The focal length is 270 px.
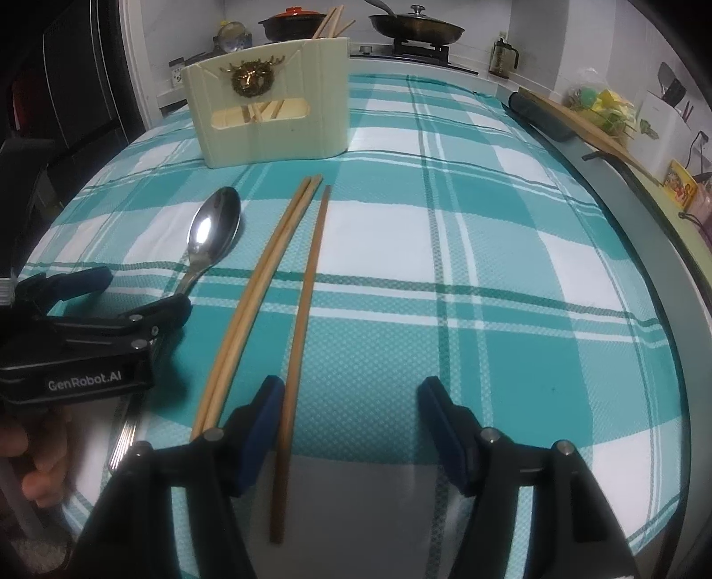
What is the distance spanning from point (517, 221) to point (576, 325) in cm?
10.3

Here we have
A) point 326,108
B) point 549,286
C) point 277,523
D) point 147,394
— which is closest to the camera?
point 277,523

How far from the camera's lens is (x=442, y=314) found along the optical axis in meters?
0.14

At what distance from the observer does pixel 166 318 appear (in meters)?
0.12

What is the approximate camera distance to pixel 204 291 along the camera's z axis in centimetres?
15.3

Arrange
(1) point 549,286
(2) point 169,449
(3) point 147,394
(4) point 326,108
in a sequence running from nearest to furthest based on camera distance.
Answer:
(2) point 169,449, (3) point 147,394, (1) point 549,286, (4) point 326,108

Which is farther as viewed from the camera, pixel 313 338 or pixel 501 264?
pixel 501 264

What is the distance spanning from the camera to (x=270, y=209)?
196mm

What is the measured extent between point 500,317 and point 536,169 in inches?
10.57

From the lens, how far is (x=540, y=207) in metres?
0.21

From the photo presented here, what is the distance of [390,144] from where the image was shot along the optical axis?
0.26 m

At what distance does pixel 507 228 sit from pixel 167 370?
0.26m

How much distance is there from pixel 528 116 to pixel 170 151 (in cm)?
64.5

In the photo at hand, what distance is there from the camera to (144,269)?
164mm

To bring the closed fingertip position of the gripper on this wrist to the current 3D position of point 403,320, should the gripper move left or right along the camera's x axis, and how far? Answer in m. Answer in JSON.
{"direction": "right", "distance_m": 0.027}

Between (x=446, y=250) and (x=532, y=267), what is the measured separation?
0.07 meters

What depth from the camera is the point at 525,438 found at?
4.10 inches

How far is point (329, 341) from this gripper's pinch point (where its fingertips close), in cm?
2.4

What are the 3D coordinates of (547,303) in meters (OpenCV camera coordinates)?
(0.131, -0.003, 0.148)

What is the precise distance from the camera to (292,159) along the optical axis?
0.24 metres

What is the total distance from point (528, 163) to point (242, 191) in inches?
13.73

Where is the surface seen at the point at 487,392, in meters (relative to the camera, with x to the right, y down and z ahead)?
(0.068, 0.042, 0.120)

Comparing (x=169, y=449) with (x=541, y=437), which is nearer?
(x=169, y=449)

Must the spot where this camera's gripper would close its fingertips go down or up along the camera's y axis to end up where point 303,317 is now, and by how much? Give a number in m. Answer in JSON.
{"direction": "up", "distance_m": 0.031}

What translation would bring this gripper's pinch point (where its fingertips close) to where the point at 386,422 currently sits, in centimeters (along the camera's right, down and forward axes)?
(1.5, 1.5, -1.5)

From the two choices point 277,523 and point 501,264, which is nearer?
point 277,523

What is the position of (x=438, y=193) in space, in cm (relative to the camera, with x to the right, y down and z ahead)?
(7.4, -9.8, 21.0)
